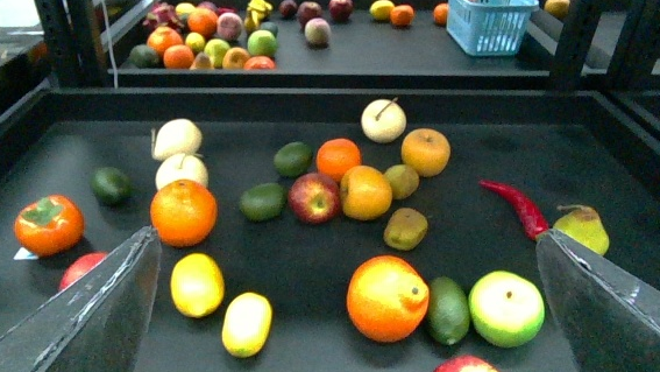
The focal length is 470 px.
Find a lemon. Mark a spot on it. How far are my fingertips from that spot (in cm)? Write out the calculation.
Where the fingertips would meet: at (343, 246), depth ≈ 10.0 cm
Lemon: at (246, 324), depth ≈ 52.6 cm
Forward = object depth - fingertip depth = 52.6 - 10.0 = 42.6 cm
Right of the fingertips ≈ -7.8 cm
Down from the fingertips ≈ 18.5 cm
Straight-line distance = √(forward² + right² + down²) = √(42.6² + (-7.8)² + 18.5²) = 47.1 cm
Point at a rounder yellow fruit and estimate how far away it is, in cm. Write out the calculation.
Position in the image: (199, 283)
Opposite edges: (197, 253), (197, 318)
Span in the image = 318 - 253 = 65 px
Physical span ≈ 8.1 cm
Depth = focal length × physical span / span in the image = 470 × 8.1 / 65 = 58.6 cm
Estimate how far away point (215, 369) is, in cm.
52.3
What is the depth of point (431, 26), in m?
1.531
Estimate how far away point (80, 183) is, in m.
0.824
